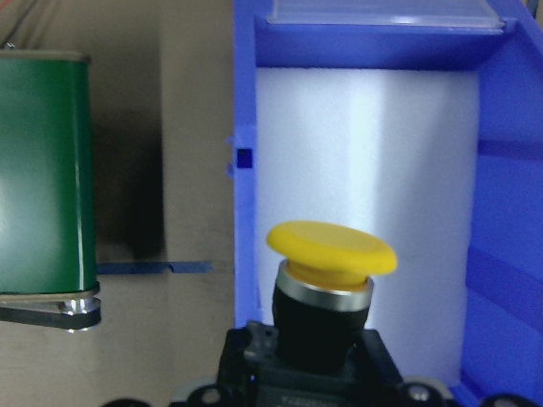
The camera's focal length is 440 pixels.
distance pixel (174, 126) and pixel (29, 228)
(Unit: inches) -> The distance from pixel (174, 126) to pixel (29, 228) is 5.0in.
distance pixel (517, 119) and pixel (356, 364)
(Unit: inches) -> The distance from pixel (517, 119) to pixel (356, 364) is 9.0in.
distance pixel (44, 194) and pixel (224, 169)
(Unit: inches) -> The distance from pixel (44, 194) to pixel (224, 169) is 5.2in.
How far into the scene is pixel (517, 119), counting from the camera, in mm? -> The camera sees pixel (517, 119) at a depth of 294mm.
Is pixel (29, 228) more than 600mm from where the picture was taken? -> no
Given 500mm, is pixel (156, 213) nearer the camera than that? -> yes
